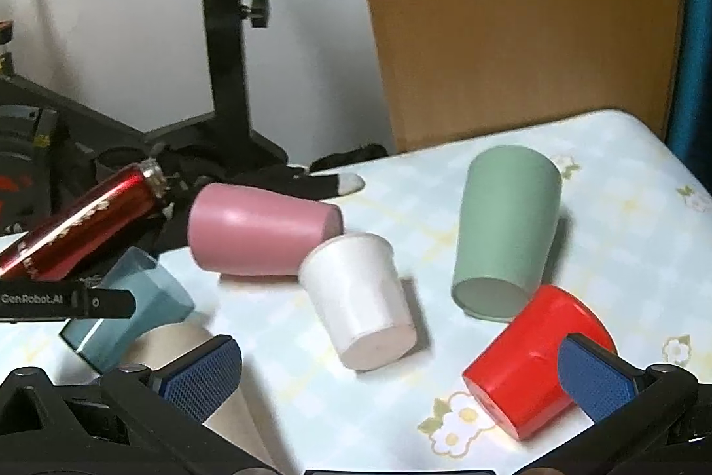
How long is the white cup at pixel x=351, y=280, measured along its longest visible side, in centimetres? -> 8.7 centimetres
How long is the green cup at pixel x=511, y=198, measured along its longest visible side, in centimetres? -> 12.4 centimetres
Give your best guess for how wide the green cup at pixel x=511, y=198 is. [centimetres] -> 6.4 centimetres
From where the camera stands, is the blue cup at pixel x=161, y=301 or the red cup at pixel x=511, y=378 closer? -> the red cup
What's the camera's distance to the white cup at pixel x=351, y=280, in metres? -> 0.297 metres
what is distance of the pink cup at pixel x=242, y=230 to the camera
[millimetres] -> 350 millimetres
